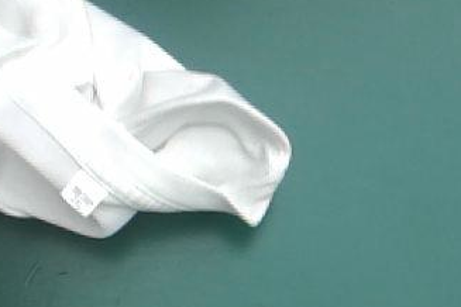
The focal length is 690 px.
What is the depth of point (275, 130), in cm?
32.8
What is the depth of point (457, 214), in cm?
37.8
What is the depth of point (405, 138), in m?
0.386
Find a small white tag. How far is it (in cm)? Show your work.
Position in the image: (83, 192)
Endpoints: (69, 181), (97, 205)
Size in the image = √((97 - 69)² + (205 - 181)²) = 37 px
True size ≈ 1.6 cm
Distance = focal length · true size / size in the image = 690 · 1.6 / 37 = 29.8 cm
